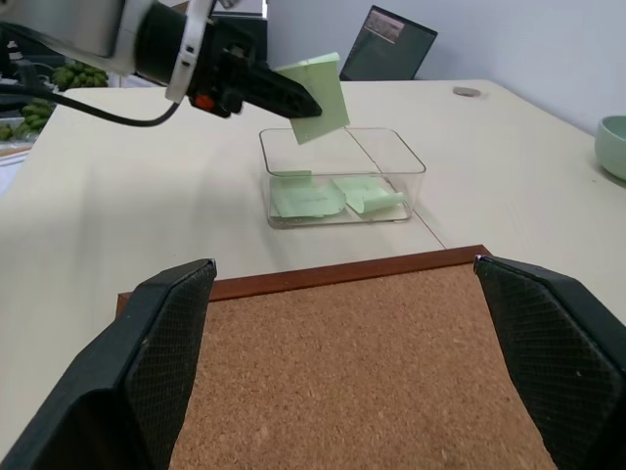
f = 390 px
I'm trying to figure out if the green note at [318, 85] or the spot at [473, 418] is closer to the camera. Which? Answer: The spot at [473, 418]
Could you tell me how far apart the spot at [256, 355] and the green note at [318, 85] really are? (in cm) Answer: Around 20 cm
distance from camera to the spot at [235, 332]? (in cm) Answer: Around 25 cm
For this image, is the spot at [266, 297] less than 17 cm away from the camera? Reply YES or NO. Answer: NO
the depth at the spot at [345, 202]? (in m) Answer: Around 0.40 m
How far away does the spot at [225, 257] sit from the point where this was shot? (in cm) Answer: Around 32 cm
